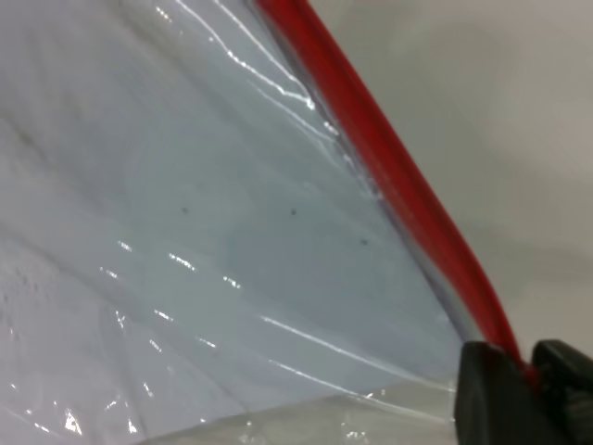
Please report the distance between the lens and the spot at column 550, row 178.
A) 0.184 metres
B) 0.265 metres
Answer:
A)
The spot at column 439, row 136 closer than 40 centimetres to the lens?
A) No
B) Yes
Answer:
B)
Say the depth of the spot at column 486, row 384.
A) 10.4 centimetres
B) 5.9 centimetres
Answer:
A)
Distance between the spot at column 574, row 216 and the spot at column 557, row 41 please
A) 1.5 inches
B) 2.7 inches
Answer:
B)
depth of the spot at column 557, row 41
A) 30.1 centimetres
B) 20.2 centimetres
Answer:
B)
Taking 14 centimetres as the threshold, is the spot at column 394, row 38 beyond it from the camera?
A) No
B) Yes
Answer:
B)
